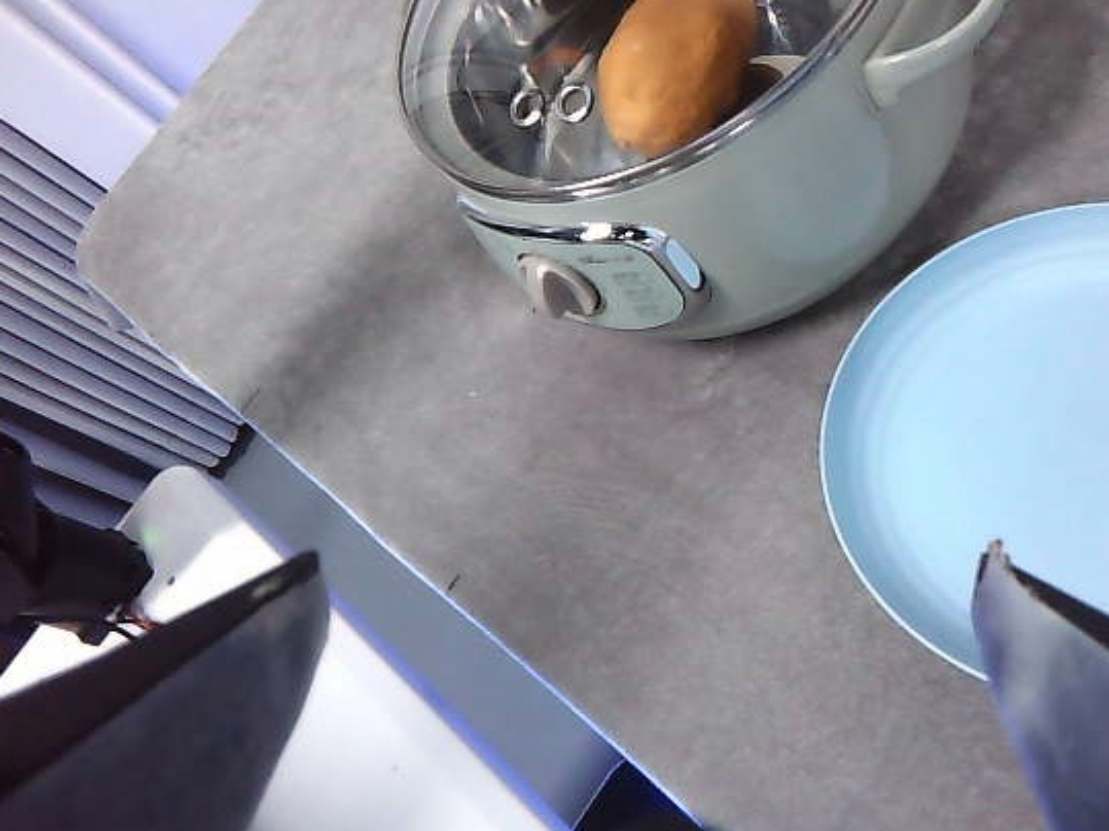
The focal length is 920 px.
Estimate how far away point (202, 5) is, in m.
1.341
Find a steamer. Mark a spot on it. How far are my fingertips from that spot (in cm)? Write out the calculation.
Where the fingertips would meet: pixel (653, 576), depth ≈ 13.4 cm
Steamer: pixel (762, 196), depth ≈ 35.6 cm
Forward = object depth − fingertip depth = 35.6 − 13.4 = 22.2 cm
Right of the fingertips ≈ 4.2 cm
Down from the fingertips ≈ -10.3 cm
Straight-line distance = √(forward² + right² + down²) = √(22.2² + 4.2² + (-10.3)²) = 24.8 cm
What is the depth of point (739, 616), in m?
0.400
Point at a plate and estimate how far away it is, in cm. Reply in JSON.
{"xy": [1091, 424], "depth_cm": 36.6}
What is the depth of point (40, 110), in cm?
127.4
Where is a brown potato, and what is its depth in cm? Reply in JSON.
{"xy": [680, 58], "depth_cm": 41.3}
